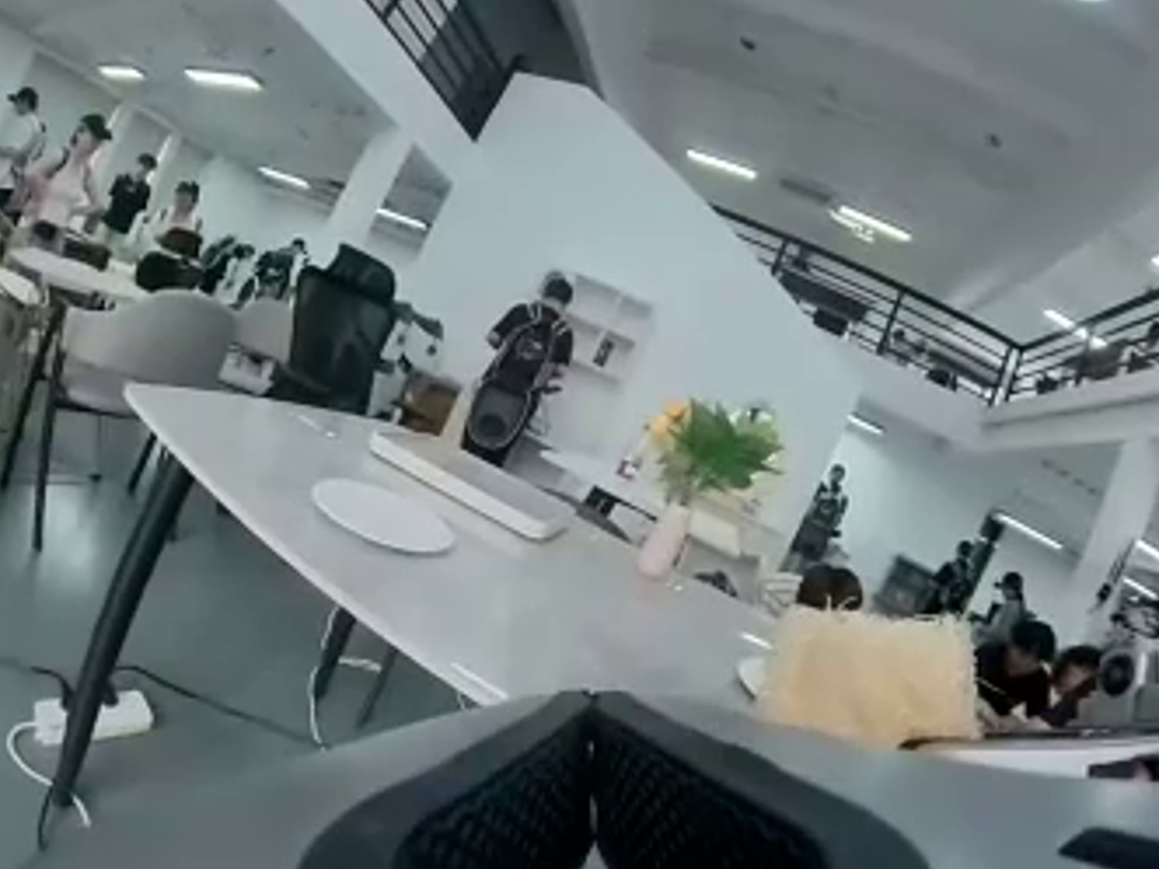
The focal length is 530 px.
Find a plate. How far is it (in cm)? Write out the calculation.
Pixel: (389, 521)
Edge pixels: (313, 488), (452, 544)
Apparent size = sqrt((452 - 313)^2 + (544 - 488)^2) = 150 px
Real size: about 15.3 cm
Distance = focal length * real size / apparent size = 530 * 15.3 / 150 = 54.1 cm
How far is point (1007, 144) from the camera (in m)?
3.97
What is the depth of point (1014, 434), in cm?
394.0
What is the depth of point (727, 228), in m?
3.74
